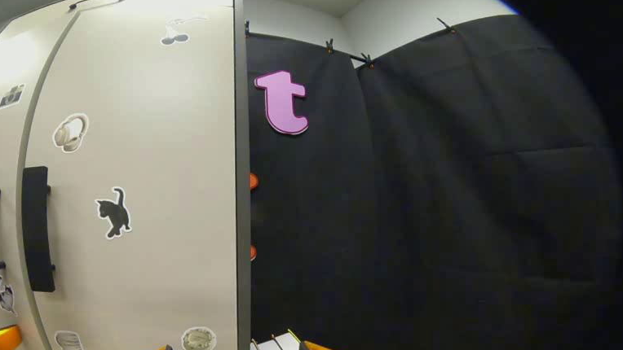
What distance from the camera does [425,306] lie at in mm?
768

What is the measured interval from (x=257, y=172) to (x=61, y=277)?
2.155ft

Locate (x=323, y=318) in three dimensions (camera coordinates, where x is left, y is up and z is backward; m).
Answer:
(-0.075, -0.566, -0.798)

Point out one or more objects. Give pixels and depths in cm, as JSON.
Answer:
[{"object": "pale shoe cabinet", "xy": [148, 171], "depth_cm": 23.8}]

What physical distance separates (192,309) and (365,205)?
81.5 cm

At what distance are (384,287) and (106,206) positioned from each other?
957 mm

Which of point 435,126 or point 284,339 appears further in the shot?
point 435,126

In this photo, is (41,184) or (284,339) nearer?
(41,184)

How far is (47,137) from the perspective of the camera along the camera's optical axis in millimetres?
175

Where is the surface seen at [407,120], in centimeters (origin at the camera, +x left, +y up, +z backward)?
(-39.0, 25.7, -97.1)

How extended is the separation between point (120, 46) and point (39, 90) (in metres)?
0.13

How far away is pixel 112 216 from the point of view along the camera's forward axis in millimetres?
206

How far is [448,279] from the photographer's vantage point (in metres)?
0.74

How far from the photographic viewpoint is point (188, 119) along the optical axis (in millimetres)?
274

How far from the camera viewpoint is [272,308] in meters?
0.72

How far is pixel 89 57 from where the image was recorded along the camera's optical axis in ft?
0.71

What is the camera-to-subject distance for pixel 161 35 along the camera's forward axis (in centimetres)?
27.7

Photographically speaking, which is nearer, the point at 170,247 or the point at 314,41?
the point at 170,247
